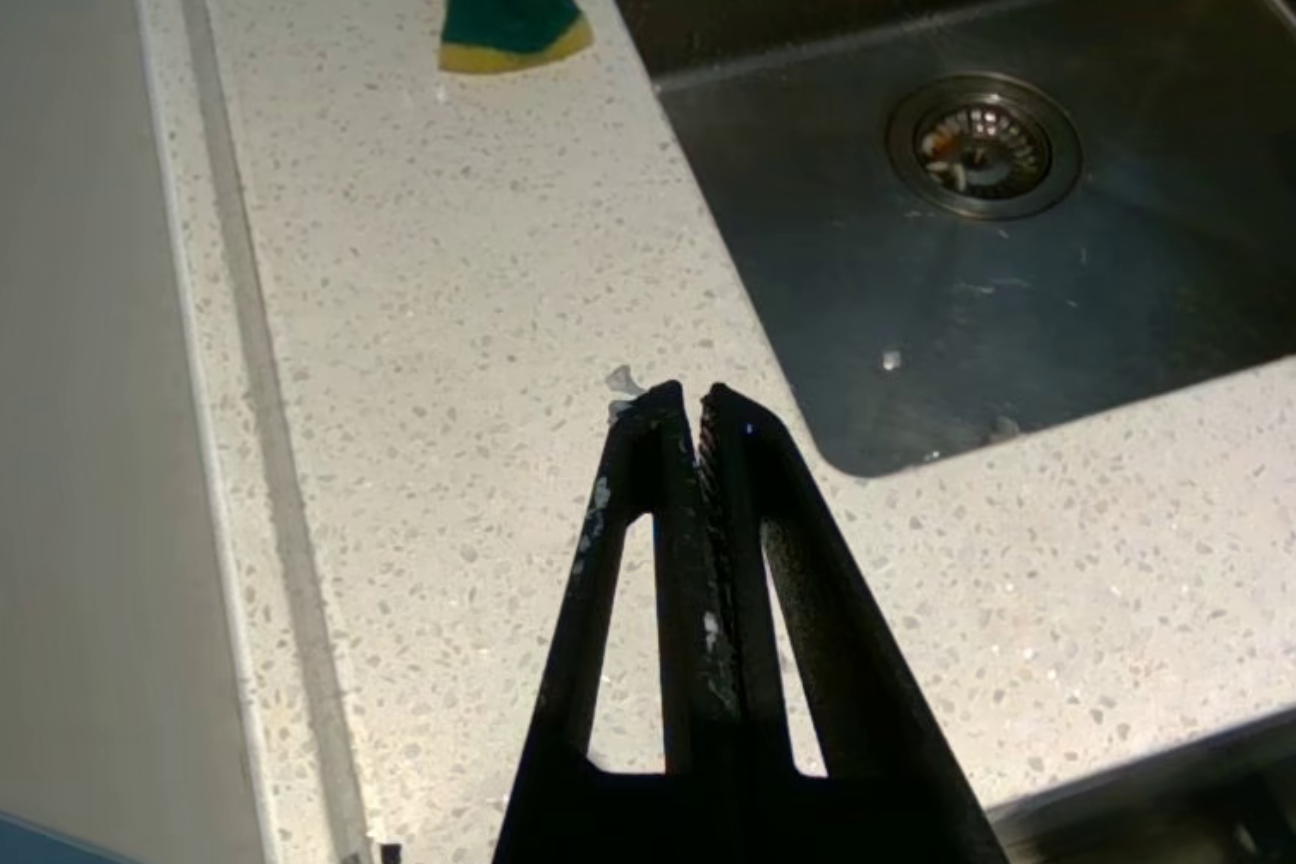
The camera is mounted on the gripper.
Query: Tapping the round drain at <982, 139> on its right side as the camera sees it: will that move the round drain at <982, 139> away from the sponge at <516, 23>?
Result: No
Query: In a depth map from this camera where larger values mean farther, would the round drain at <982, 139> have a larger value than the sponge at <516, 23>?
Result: Yes
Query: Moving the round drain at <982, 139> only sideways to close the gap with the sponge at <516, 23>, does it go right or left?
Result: Left
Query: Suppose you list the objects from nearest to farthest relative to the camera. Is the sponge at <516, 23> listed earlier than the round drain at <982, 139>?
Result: Yes
